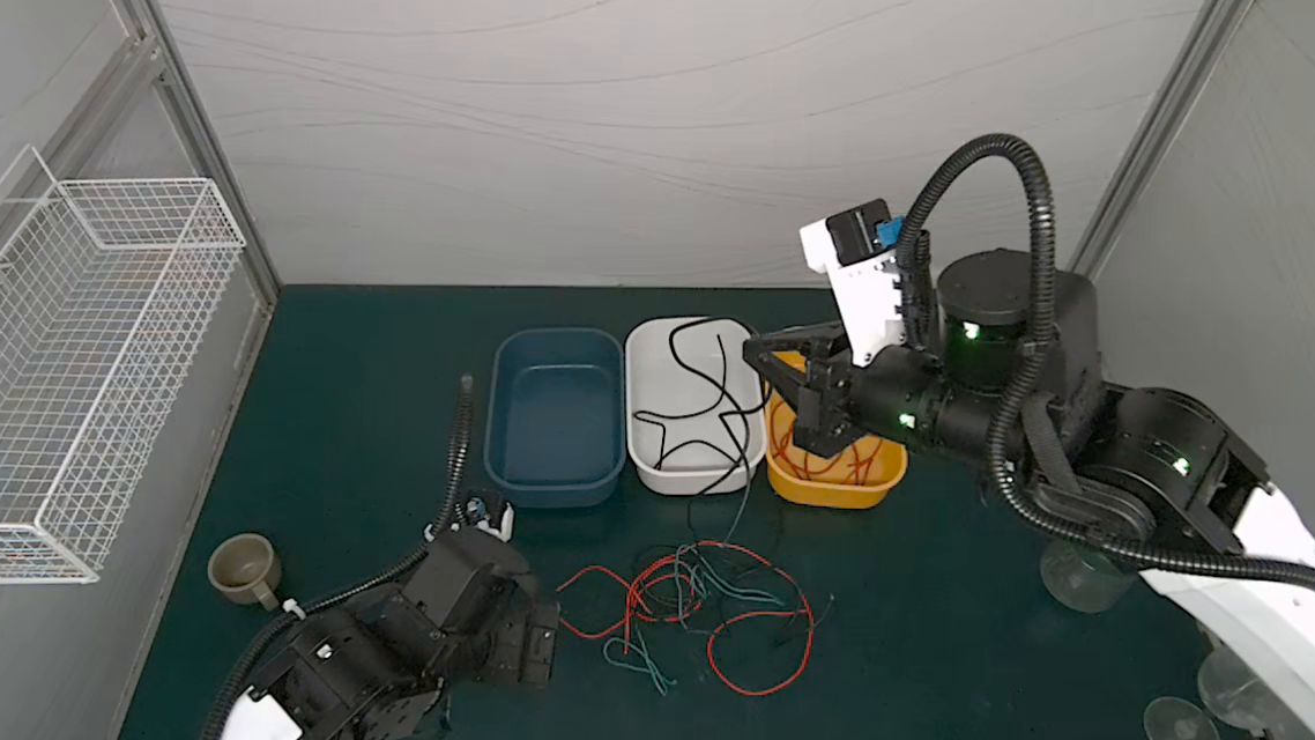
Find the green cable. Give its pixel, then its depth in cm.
(685, 690), 86.8 cm
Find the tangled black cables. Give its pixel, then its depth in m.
(624, 702), 0.862 m
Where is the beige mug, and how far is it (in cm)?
(243, 568), 93.0 cm
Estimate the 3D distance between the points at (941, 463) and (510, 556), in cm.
29.5
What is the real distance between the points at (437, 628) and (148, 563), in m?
0.598
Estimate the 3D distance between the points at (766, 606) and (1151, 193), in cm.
74.7
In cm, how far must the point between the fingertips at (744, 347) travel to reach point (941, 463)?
16.7
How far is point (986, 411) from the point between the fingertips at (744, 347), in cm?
19.9
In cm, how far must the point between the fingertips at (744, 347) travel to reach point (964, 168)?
21.7
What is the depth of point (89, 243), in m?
0.809
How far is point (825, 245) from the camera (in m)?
0.503
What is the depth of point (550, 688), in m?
0.688
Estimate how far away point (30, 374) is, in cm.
72.2
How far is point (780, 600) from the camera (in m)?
0.924
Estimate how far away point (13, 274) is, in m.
0.715
